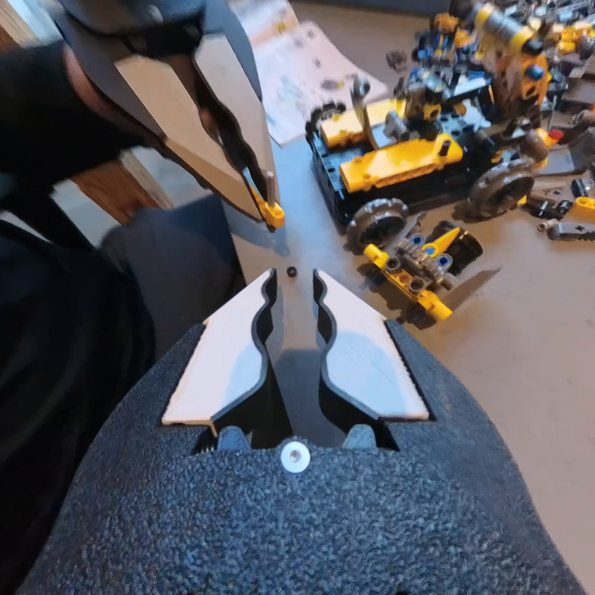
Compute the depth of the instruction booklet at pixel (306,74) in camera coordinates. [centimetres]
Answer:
28.0 centimetres
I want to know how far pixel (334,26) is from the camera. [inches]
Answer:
12.8 inches
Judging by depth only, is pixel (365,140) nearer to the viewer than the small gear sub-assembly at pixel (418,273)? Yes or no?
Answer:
no
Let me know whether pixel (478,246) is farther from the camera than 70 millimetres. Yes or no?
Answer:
yes
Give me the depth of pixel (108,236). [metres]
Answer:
0.392 metres
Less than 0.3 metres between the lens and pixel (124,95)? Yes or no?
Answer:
yes
